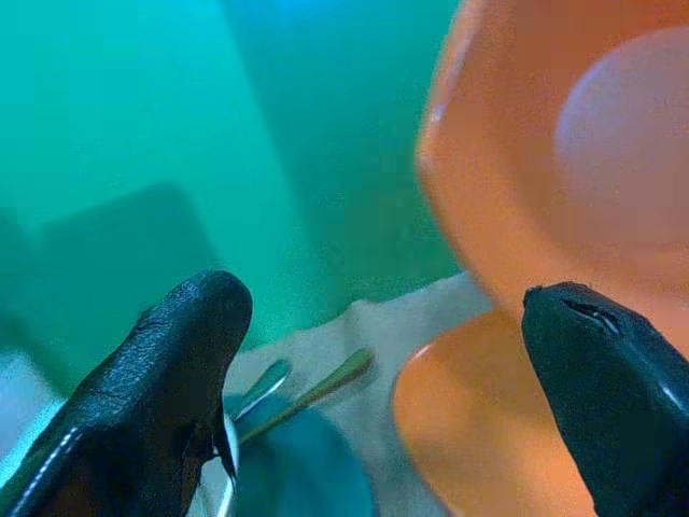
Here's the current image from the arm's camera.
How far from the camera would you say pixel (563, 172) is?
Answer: 0.206 m
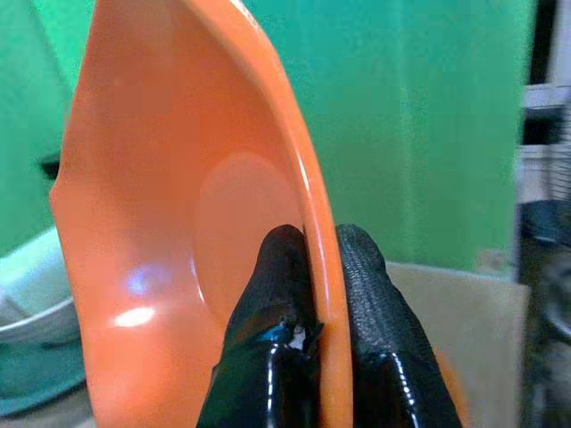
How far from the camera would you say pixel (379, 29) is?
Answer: 0.285 m
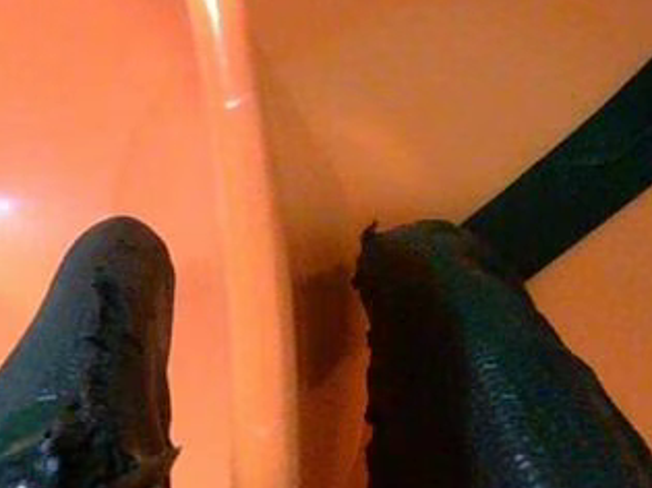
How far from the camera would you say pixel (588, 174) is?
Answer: 0.130 m
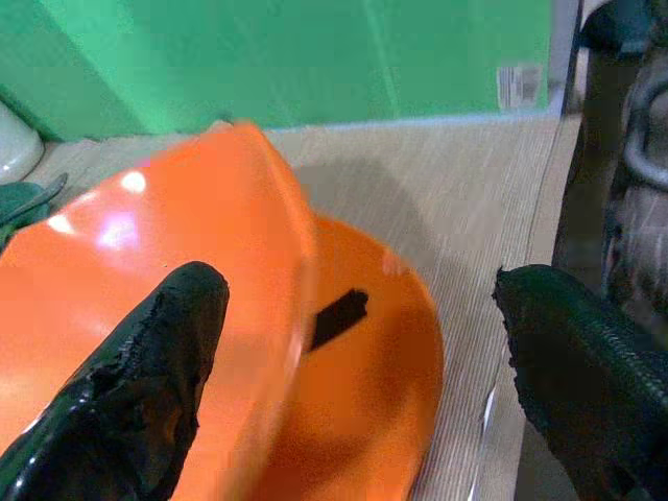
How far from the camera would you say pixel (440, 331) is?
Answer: 0.169 m
